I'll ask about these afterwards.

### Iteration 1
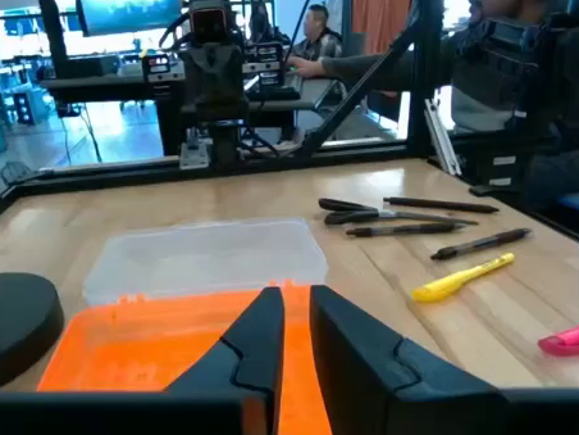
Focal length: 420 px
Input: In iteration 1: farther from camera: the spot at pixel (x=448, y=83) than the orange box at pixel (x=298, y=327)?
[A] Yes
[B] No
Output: [A]
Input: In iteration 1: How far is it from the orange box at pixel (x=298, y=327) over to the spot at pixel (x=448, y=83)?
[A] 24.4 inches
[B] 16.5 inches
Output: [A]

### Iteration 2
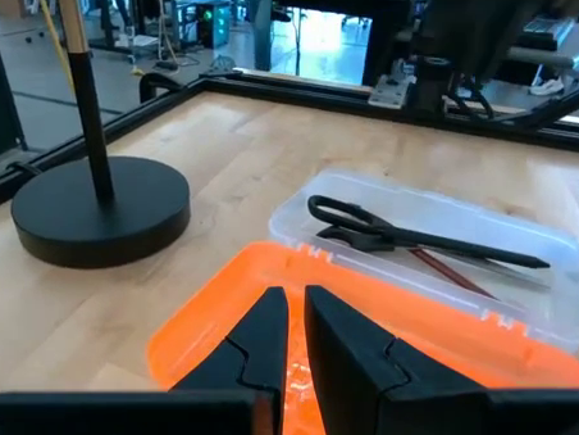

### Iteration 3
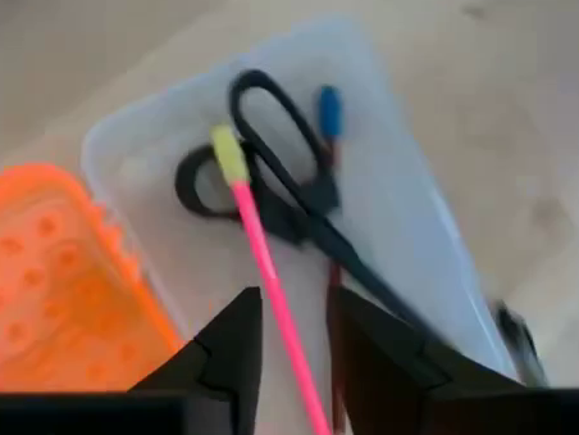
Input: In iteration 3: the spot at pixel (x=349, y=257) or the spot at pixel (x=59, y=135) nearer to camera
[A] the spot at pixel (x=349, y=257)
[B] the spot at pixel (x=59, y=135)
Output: [B]
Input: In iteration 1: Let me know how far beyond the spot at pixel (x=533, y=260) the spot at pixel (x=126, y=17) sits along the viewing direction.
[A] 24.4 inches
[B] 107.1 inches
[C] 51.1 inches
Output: [A]

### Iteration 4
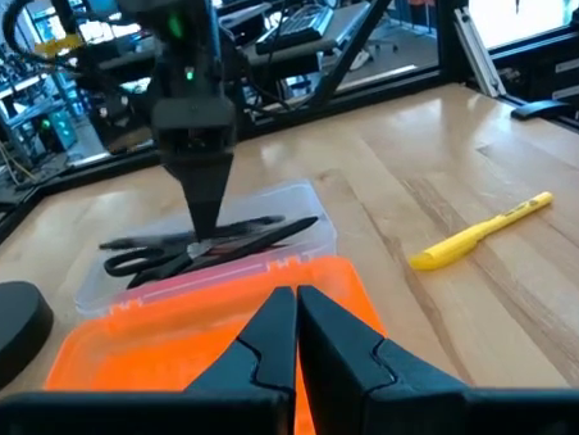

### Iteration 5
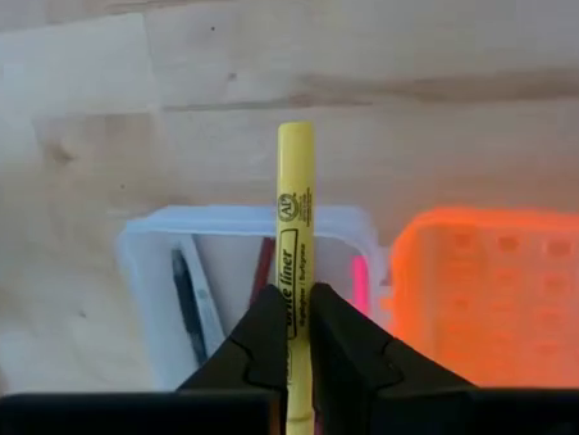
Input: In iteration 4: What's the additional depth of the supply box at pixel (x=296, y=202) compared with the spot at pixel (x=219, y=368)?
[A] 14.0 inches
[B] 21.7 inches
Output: [A]
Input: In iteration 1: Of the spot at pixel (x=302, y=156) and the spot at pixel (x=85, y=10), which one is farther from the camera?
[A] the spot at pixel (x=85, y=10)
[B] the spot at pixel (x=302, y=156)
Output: [A]
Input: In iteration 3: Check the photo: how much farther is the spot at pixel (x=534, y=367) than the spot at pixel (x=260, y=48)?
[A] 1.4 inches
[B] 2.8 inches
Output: [B]
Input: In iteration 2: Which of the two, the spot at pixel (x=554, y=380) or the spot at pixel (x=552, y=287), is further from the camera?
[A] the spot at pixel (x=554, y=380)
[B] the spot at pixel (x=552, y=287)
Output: [B]
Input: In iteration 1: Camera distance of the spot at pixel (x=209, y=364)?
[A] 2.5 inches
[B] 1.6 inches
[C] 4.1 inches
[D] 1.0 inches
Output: [A]
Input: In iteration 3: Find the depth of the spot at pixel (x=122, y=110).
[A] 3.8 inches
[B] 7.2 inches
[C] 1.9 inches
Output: [B]
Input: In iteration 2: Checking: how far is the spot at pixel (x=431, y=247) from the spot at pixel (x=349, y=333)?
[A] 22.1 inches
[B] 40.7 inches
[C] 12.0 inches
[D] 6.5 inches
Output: [C]
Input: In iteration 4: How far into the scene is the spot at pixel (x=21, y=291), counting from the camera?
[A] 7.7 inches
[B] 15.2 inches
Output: [B]
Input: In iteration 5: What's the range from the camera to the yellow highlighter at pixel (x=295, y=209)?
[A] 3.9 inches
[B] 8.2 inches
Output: [A]
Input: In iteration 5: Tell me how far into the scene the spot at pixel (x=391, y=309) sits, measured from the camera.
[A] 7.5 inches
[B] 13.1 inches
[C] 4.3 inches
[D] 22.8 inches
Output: [A]
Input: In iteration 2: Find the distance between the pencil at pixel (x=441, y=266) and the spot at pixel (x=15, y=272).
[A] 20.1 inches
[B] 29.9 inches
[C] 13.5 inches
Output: [C]
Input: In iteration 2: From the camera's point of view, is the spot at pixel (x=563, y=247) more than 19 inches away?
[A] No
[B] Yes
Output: [A]
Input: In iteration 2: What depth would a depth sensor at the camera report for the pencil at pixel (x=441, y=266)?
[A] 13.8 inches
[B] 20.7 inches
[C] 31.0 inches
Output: [A]
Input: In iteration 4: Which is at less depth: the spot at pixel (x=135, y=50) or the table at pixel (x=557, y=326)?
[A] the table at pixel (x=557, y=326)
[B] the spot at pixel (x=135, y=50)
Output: [A]
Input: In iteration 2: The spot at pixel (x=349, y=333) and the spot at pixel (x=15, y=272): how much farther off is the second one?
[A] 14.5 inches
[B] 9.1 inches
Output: [B]
